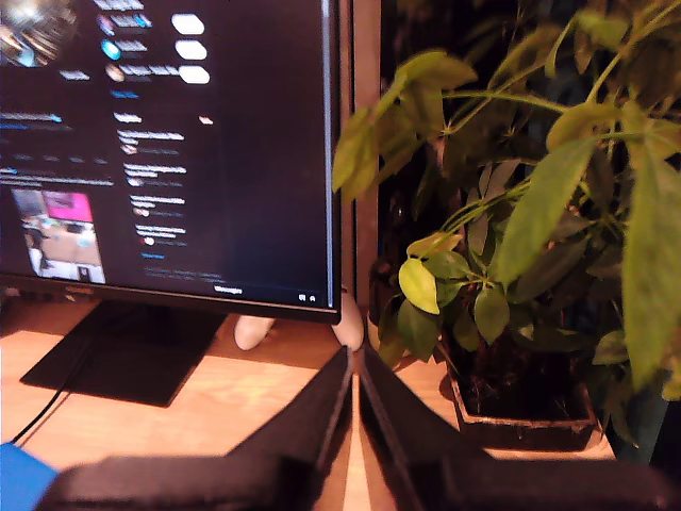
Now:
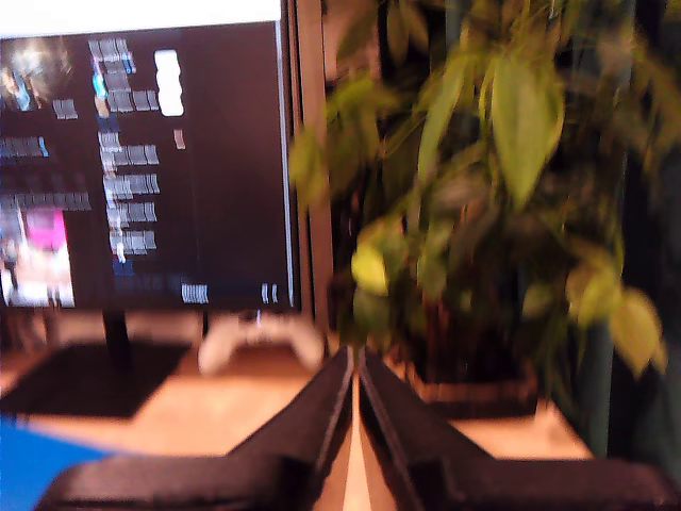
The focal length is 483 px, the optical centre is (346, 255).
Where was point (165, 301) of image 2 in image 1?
[195, 288]
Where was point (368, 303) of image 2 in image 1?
[415, 316]
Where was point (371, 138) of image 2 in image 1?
[435, 114]
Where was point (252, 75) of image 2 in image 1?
[293, 42]
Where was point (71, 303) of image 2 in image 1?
[99, 279]
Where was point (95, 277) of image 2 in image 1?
[121, 256]
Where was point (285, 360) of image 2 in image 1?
[322, 334]
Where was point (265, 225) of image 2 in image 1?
[303, 222]
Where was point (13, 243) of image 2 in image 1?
[34, 213]
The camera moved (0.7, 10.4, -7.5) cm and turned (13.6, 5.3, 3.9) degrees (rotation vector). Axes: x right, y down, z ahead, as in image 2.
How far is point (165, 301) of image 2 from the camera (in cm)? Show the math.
Same point in image 1: (195, 288)
Lens distortion: small
With the camera's turn undone = (195, 288) rotated by (-13.6, -5.3, -3.9) degrees = (142, 424)
Disparity in y = 424 - 301 = 123 px
Pixels from centre = 424 - 255 = 169 px
Depth = (focal length * move down - pixels from centre * move ahead) / disparity = (483 * 10.4 - 169 * (-7.5)) / 123 = (5023.2 - (-1267.5)) / 123 = 6290.7 / 123 = 51.1 cm
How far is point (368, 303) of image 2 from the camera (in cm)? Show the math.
Same point in image 1: (415, 316)
Lens distortion: small
With the camera's turn undone = (415, 316) rotated by (-13.6, -5.3, -3.9) degrees = (381, 434)
Disparity in y = 434 - 303 = 131 px
Pixels from centre = 434 - 255 = 179 px
Depth = (focal length * move down - pixels from centre * move ahead) / disparity = (483 * 10.4 - 179 * (-7.5)) / 131 = (5023.2 - (-1342.5)) / 131 = 6365.7 / 131 = 48.6 cm
